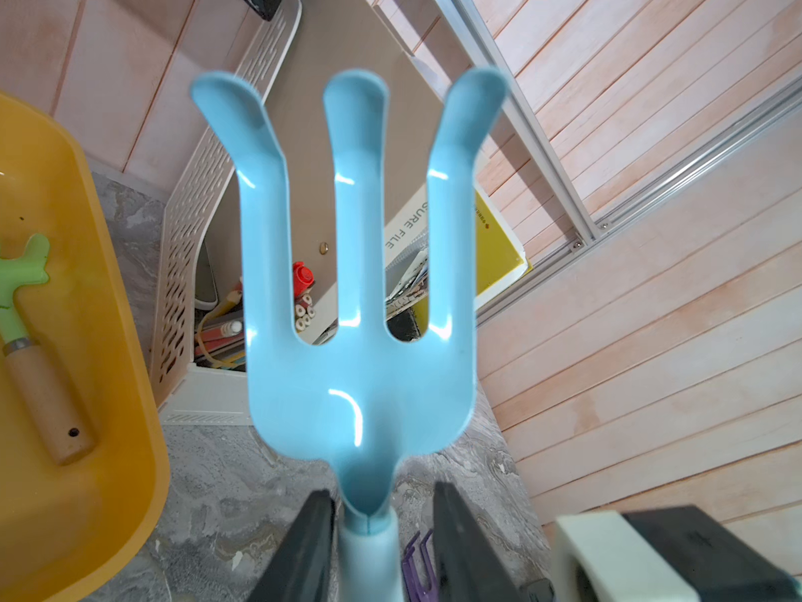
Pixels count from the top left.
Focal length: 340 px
Operator: In order to align with the wooden handle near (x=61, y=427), should the arm translate left or right?
Robot: left
Operator: Which horizontal and vertical shift centers the end effector on the light blue hand rake in cm?
Robot: 0.5 cm to the left, 2.1 cm up
Operator: What is the remaining forward travel for the fingers to reach the light blue hand rake in cm?
Robot: 1.5 cm
